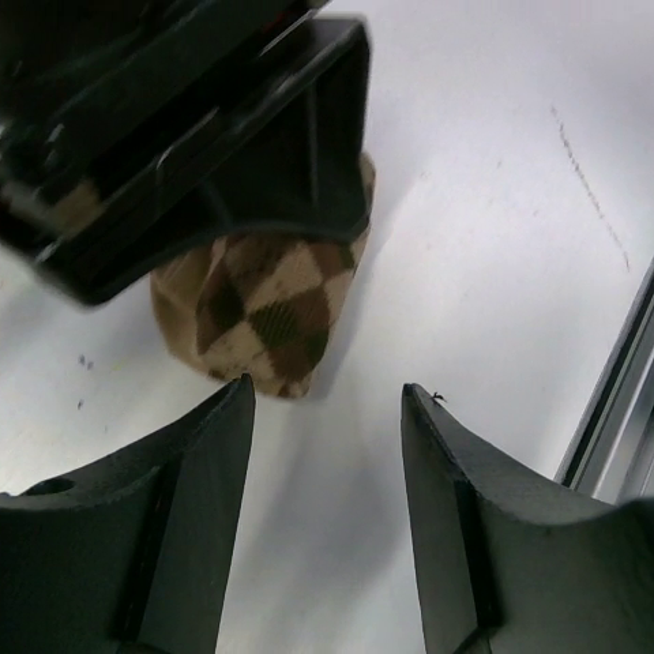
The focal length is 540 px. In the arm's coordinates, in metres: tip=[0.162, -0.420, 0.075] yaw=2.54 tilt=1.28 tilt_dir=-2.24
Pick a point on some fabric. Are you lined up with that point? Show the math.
Fabric: pixel (251, 303)
Spot straight below the gripper: (300, 436)
Offset right in the image ≈ -0.023 m
Offset up in the image ≈ 0.032 m
Image right, in the arm's axes = (cos(yaw), sin(yaw)) = (cos(2.54), sin(2.54)) = (-0.824, 0.566)
Image up, in the arm's axes = (-sin(yaw), cos(yaw)) = (-0.566, -0.824)
Move = offset right · image right + offset up · image up = -0.023 · (-0.824, 0.566) + 0.032 · (-0.566, -0.824) = (0.001, -0.039) m
New position = tip + move = (0.162, -0.420) + (0.001, -0.039) = (0.163, -0.459) m
Length of the move = √(0.001² + (-0.039)²) = 0.039 m
Lined up (within 0.02 m)? 0.039 ≥ 0.02, so no
